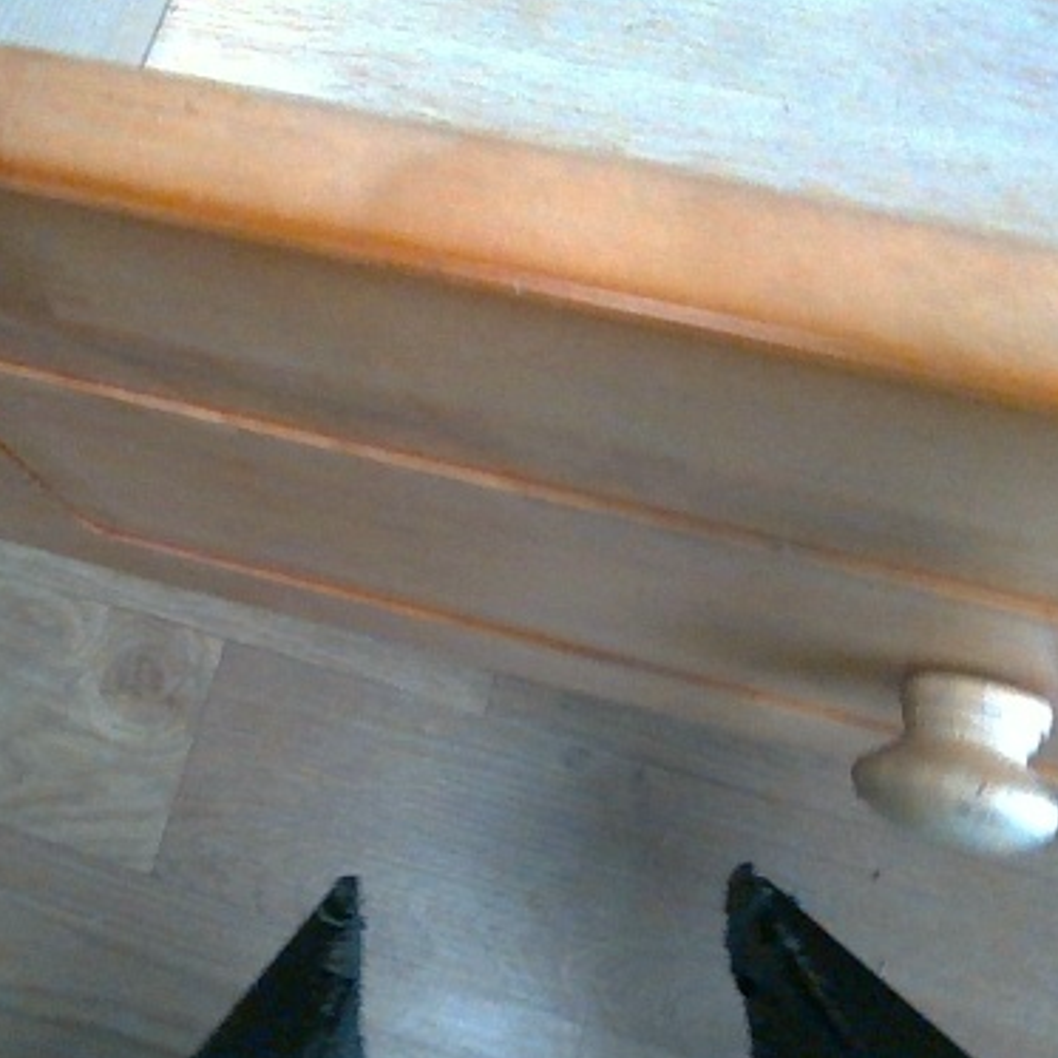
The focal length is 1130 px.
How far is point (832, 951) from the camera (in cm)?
8.5
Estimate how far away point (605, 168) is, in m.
0.093
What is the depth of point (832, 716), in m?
0.187
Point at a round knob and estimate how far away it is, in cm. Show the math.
Pixel: (962, 761)
Opposite edges: (942, 843), (989, 680)
Span in pixels = √((989 − 942)² + (843 − 680)²) = 170 px
Physical span ≈ 2.2 cm
Depth = focal length × physical span ÷ span in pixels = 1130 × 2.2 ÷ 170 = 14.6 cm
